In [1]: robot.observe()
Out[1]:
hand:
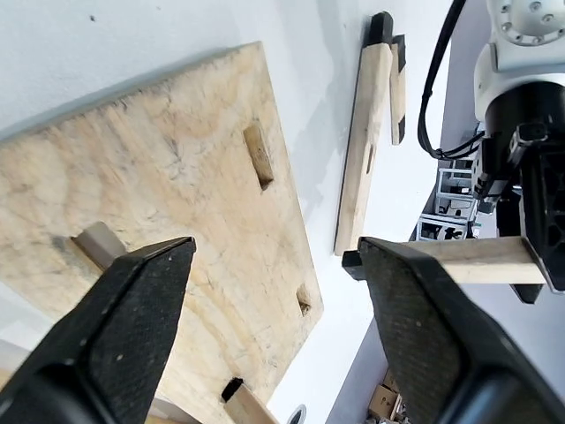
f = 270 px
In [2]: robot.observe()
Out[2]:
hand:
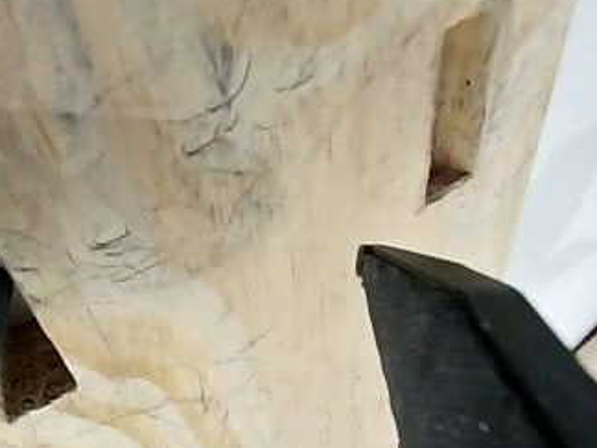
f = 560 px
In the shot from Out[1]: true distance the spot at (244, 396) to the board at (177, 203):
14.9 cm
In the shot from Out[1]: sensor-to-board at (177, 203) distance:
11.3 cm
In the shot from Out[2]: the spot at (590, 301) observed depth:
30.2 cm
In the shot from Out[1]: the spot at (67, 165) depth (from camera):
8.4 cm
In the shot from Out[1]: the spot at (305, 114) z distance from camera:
21.6 cm
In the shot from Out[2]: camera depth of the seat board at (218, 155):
9.3 cm
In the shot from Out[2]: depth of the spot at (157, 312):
11.0 cm
